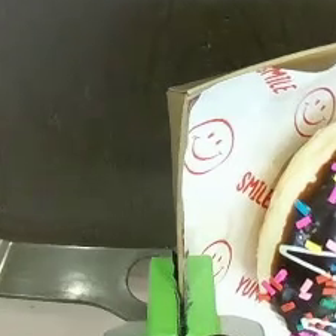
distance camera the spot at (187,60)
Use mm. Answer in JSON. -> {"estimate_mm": 234}
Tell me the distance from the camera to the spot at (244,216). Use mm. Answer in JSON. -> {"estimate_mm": 168}
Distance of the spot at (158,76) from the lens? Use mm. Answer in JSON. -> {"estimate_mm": 237}
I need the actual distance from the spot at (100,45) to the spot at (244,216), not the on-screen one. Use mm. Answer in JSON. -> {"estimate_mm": 108}
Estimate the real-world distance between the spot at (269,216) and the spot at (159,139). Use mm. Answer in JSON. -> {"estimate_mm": 95}
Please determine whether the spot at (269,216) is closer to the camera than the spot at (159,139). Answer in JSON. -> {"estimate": true}
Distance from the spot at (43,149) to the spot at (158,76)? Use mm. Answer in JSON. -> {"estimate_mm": 66}
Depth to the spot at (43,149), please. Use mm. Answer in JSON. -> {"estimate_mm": 254}
